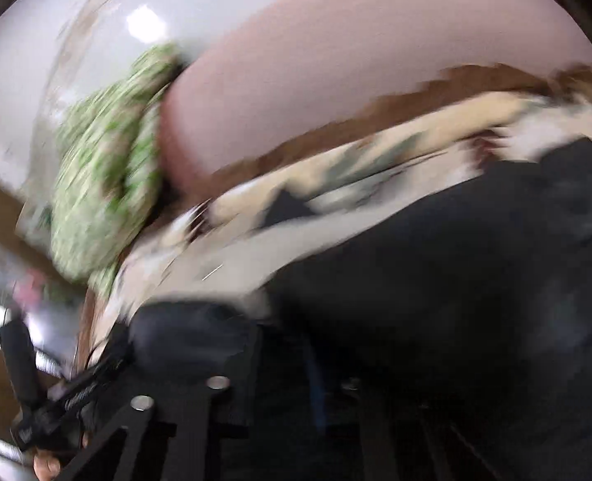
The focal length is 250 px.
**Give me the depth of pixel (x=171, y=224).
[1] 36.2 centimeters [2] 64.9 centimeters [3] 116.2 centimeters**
1

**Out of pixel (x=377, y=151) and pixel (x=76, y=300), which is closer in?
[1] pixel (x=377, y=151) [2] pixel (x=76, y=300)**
1

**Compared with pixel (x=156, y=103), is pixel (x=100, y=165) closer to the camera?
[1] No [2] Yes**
2

